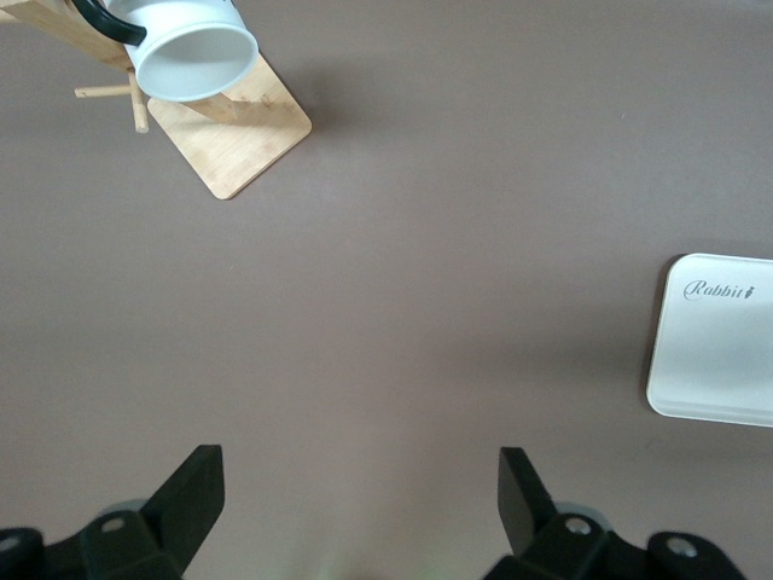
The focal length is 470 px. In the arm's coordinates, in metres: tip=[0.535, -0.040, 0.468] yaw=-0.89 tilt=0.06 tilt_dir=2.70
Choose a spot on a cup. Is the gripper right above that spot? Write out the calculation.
Cup: pixel (178, 69)
Going straight down, the gripper lands at: (403, 300)
Error right in the picture ≈ -0.152 m
Error up in the picture ≈ 0.207 m
Picture right, in the arm's axes = (cos(yaw), sin(yaw)) = (cos(-0.89), sin(-0.89)) = (0.629, -0.777)
Picture up, in the arm's axes = (-sin(yaw), cos(yaw)) = (0.777, 0.629)
Move = error right × picture right + error up × picture up = -0.152 × (0.629, -0.777) + 0.207 × (0.777, 0.629) = (0.065, 0.248) m
Target = tip + move = (0.535, -0.040) + (0.065, 0.248) = (0.600, 0.208) m
Distance to move = √(0.065² + 0.248²) = 0.256 m
Lined up (within 0.02 m)? 0.256 ≥ 0.02, so no
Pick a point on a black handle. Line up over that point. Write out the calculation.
Black handle: pixel (125, 33)
Going straight down, the gripper lands at: (403, 300)
Error right in the picture ≈ -0.167 m
Error up in the picture ≈ 0.218 m
Picture right, in the arm's axes = (cos(yaw), sin(yaw)) = (cos(-0.89), sin(-0.89)) = (0.629, -0.777)
Picture up, in the arm's axes = (-sin(yaw), cos(yaw)) = (0.777, 0.629)
Move = error right × picture right + error up × picture up = -0.167 × (0.629, -0.777) + 0.218 × (0.777, 0.629) = (0.064, 0.267) m
Target = tip + move = (0.535, -0.040) + (0.064, 0.267) = (0.599, 0.227) m
Distance to move = √(0.064² + 0.267²) = 0.275 m
Lined up already (within 0.02 m)? 0.275 ≥ 0.02, so no
